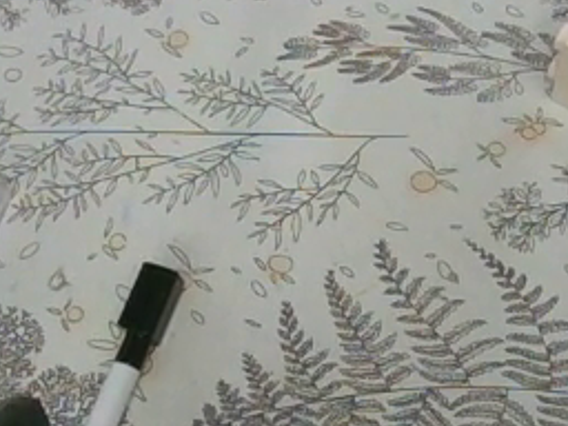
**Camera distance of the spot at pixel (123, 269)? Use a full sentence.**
Along the camera's viewing axis, the spot at pixel (123, 269) is 32.2 cm out.

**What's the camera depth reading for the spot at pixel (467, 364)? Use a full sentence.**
The camera is separated from the spot at pixel (467, 364) by 29.5 cm.

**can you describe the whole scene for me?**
a pale surface covered in a botanical print of ferns, leafy branches and little orange-outlined circles fills the view. a marker with a white body and a black end rests near the bottom left. bits of what may be the gripper show at the edges.

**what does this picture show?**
a black and white marker lying on a pale surface printed with leafy sprigs, ferns and small round shapes.

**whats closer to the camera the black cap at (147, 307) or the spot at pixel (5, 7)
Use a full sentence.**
Comparing the black cap at (147, 307) with the spot at pixel (5, 7), the nearer to the camera is the black cap at (147, 307).

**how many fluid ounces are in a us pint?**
there are 16 us fluid ounces in a us pint.

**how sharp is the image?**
a bit soft and grainy

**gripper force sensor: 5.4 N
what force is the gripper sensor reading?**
5.4 N

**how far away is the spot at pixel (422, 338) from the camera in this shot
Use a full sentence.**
Relative to the camera, the spot at pixel (422, 338) sits at a depth of 30.0 cm.

